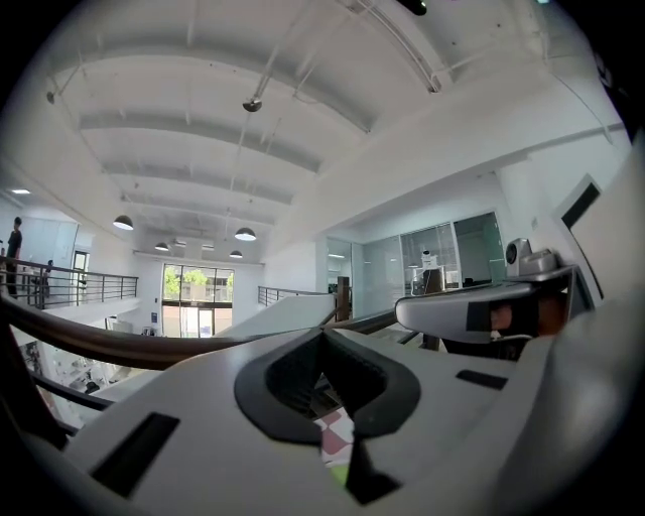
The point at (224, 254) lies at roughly 631.9 cm from the camera.
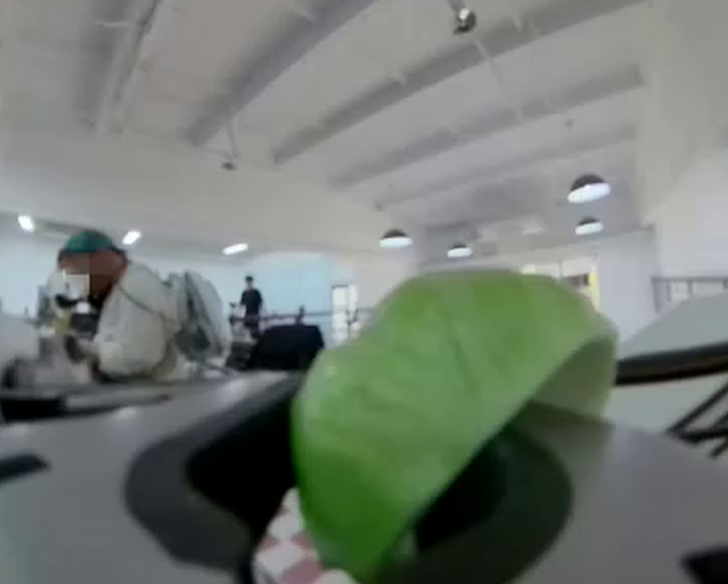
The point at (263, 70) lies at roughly 276.3 cm from the camera.
